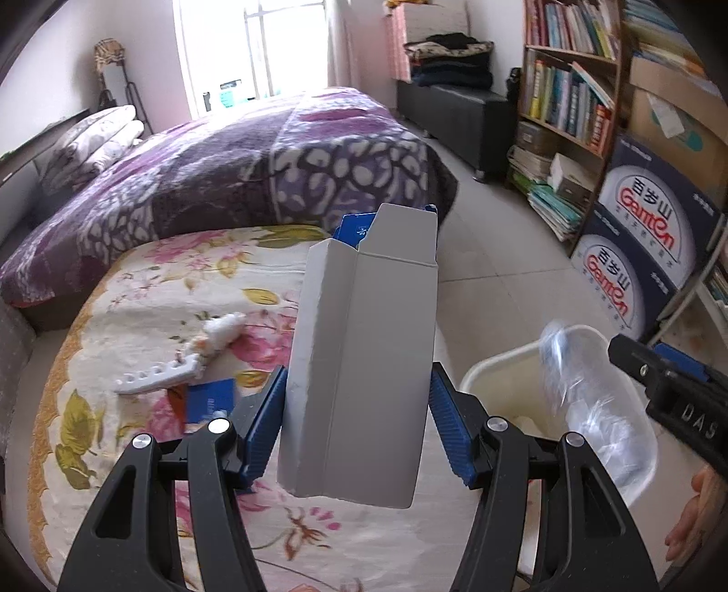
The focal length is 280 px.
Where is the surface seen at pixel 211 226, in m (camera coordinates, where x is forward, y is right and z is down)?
(0.450, -0.268, -0.138)

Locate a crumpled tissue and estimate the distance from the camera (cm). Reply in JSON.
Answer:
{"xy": [223, 329], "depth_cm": 26.1}

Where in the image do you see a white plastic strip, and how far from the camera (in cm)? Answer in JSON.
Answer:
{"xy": [159, 376], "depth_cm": 21.9}

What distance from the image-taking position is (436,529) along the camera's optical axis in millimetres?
155

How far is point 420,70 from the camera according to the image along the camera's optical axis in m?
1.214

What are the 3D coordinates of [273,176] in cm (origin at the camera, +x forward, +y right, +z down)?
(43.0, -14.6, -21.5)

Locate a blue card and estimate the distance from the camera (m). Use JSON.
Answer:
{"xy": [211, 401], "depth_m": 0.216}

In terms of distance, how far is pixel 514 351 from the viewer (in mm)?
249

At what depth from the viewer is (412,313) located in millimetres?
117

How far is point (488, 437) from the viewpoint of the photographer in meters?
0.070

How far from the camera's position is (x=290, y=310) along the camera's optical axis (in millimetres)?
304

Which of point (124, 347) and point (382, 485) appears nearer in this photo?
point (382, 485)

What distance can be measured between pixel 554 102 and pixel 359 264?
43.35 inches

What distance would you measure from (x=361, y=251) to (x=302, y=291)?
0.031 metres

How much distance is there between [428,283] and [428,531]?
0.610 ft

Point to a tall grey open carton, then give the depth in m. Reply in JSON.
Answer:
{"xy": [364, 354], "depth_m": 0.109}

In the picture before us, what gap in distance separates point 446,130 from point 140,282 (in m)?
1.458

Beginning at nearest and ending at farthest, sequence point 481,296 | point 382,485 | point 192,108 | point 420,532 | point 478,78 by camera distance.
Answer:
point 382,485
point 420,532
point 481,296
point 478,78
point 192,108

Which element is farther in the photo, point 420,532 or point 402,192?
point 402,192

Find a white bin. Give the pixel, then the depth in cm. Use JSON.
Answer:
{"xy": [500, 360], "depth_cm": 24.3}

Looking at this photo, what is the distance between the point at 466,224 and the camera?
863mm

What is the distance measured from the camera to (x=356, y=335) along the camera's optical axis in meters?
0.111

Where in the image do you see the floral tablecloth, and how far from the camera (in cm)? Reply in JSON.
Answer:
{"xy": [136, 319], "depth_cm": 30.0}
